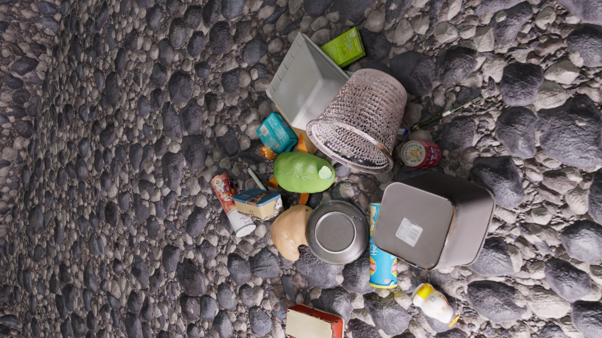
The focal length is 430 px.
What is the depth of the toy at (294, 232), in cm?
125.7
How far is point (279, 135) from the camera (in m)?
1.308
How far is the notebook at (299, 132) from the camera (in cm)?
127.8
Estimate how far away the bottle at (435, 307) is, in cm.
101.2
